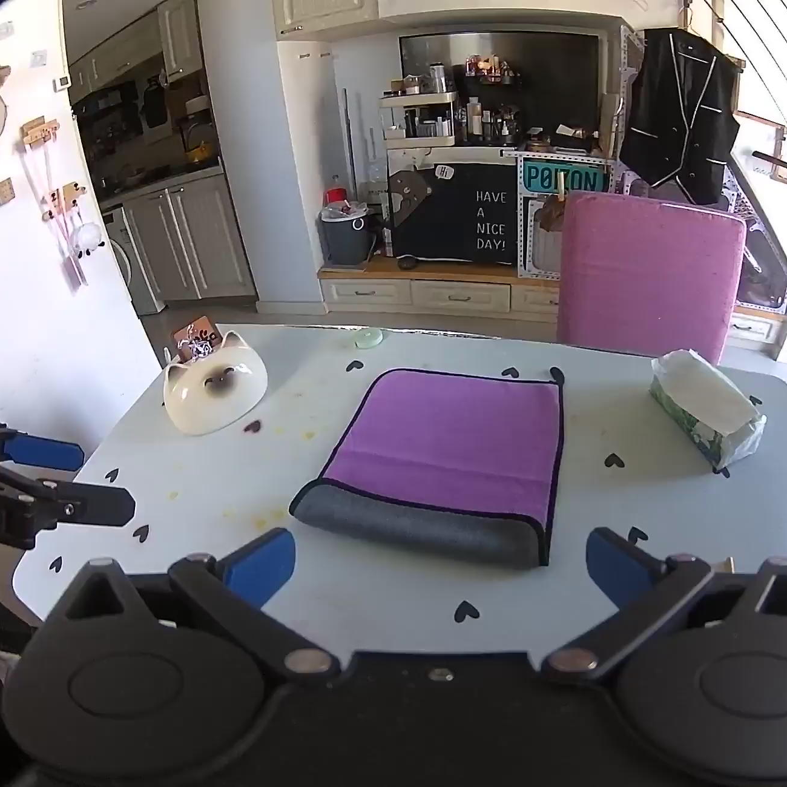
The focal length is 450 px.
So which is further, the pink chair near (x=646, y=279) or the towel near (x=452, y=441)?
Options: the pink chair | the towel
the pink chair
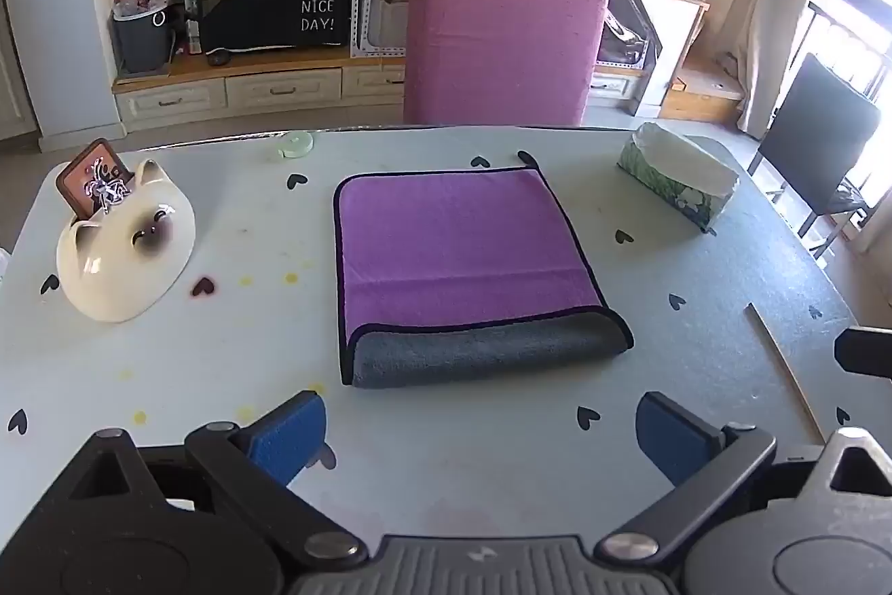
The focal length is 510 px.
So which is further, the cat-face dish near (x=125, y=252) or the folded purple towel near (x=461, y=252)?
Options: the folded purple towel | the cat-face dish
the folded purple towel
